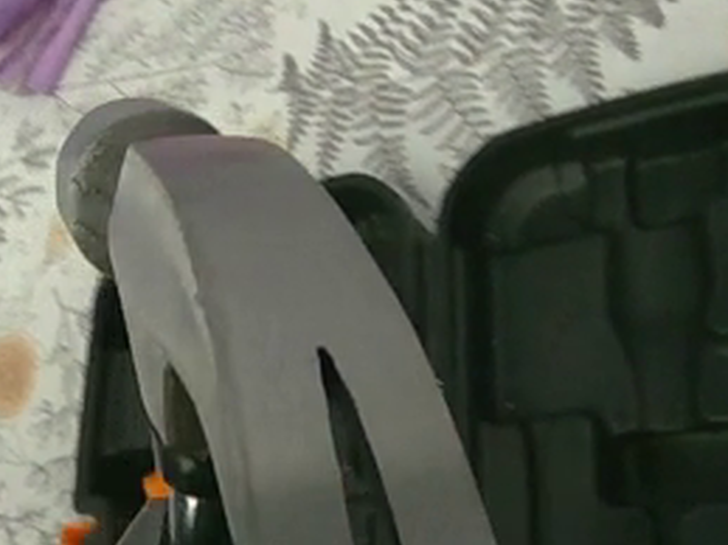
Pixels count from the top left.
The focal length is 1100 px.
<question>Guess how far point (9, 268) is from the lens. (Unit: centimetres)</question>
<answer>50.4 cm.</answer>
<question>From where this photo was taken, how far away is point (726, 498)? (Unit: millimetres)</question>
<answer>299 mm.</answer>
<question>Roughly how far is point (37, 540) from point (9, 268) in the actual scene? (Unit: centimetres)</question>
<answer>13.1 cm.</answer>
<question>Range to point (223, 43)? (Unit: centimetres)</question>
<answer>46.4 cm.</answer>
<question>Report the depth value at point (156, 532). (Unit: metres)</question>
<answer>0.124 m.</answer>
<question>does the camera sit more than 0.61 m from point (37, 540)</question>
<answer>No.</answer>
